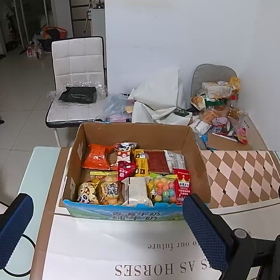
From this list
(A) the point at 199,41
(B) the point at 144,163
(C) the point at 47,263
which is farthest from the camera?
(A) the point at 199,41

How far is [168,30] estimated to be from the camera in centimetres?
92.0

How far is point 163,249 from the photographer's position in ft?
1.252

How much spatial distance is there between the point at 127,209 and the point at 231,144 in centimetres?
89.1

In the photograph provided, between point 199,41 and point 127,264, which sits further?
point 199,41

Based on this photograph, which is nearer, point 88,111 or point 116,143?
point 116,143

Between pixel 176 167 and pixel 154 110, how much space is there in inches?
25.82

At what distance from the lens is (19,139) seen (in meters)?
1.398

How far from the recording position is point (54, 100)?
1.173m

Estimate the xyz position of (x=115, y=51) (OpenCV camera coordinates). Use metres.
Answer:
(-0.130, -0.540, 1.019)

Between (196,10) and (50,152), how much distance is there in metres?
1.039

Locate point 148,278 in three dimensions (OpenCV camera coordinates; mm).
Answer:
(36, 309, 329)

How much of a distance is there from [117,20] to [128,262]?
1088 mm

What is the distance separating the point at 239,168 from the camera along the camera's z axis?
1.916 feet

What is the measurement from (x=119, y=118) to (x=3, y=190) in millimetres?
1019

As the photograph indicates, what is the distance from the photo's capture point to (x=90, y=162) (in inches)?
19.49

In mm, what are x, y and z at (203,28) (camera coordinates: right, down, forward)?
(405, -644, 899)

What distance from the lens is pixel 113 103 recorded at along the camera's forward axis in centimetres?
111.7

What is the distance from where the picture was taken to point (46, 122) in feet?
3.408

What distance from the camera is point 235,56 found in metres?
1.005

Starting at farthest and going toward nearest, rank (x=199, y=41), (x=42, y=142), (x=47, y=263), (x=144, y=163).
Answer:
(x=42, y=142), (x=199, y=41), (x=144, y=163), (x=47, y=263)

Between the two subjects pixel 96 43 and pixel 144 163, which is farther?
pixel 96 43

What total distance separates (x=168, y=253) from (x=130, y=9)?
3.554 feet
